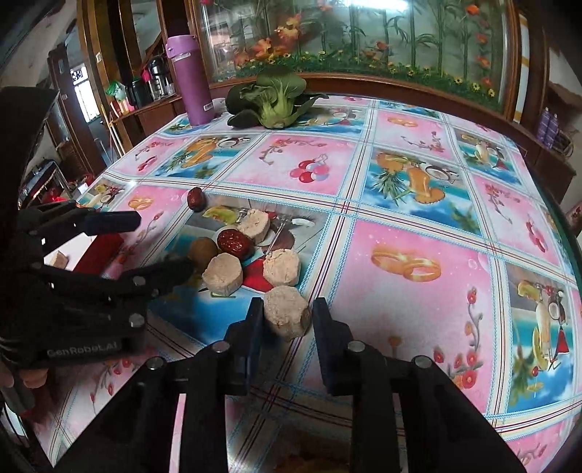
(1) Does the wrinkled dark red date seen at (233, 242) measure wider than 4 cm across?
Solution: nope
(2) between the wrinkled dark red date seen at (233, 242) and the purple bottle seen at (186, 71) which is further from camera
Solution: My answer is the purple bottle.
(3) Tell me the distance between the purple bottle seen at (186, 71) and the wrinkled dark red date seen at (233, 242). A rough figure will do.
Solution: Straight line: 41 cm.
